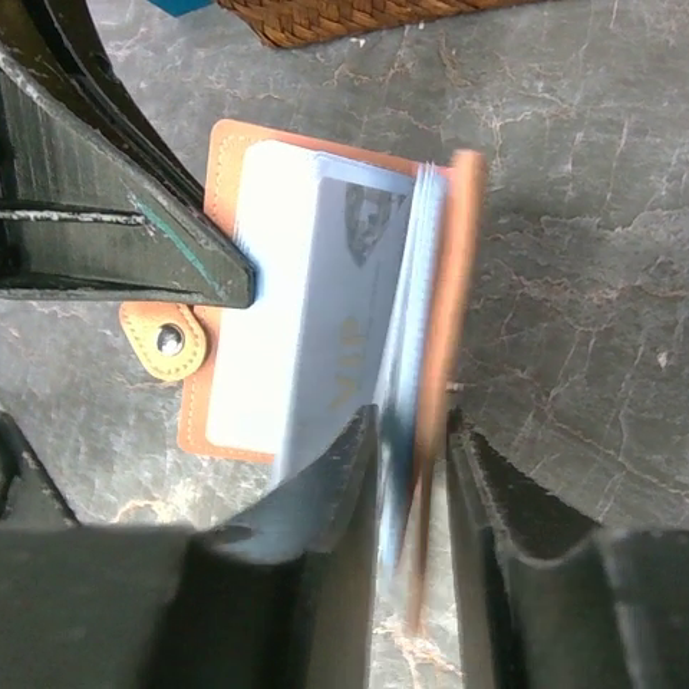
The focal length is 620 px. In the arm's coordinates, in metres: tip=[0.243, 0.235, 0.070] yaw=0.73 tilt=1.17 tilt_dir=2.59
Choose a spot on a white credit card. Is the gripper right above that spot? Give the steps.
White credit card: pixel (323, 204)
Where the gripper would land: (413, 416)
Gap right in the image ≈ -0.023 m
Gap up in the image ≈ 0.057 m
Image right, in the arm's axes = (cos(yaw), sin(yaw)) = (cos(0.73), sin(0.73)) = (0.745, 0.667)
Image up, in the arm's axes = (-sin(yaw), cos(yaw)) = (-0.667, 0.745)
Move = gap right × image right + gap up × image up = -0.023 × (0.745, 0.667) + 0.057 × (-0.667, 0.745) = (-0.055, 0.027) m
Target = tip + move = (0.243, 0.235) + (-0.055, 0.027) = (0.188, 0.262) m
Length of the move = √((-0.055)² + 0.027²) = 0.061 m
Lined up (within 0.02 m)? 0.061 ≥ 0.02, so no
